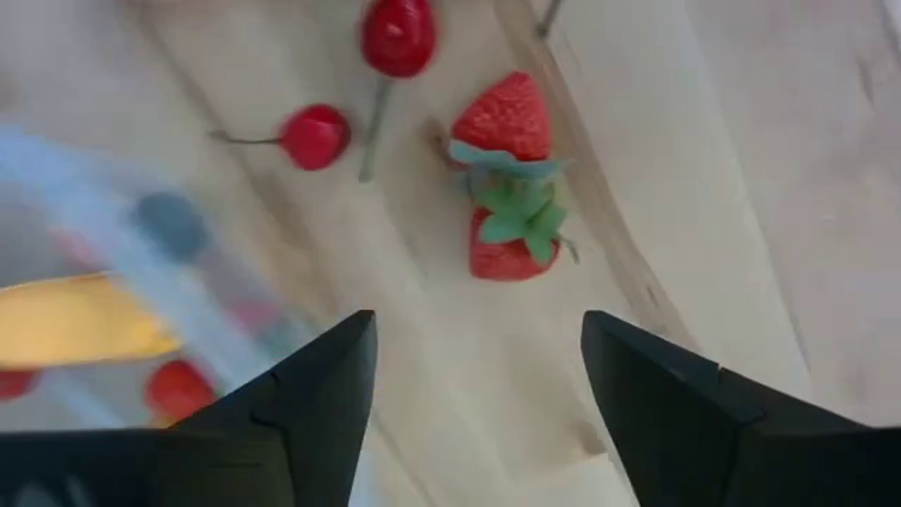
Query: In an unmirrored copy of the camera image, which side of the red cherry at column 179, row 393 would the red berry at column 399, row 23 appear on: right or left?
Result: right
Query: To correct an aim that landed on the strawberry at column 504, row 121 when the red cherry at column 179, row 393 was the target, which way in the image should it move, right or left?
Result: left
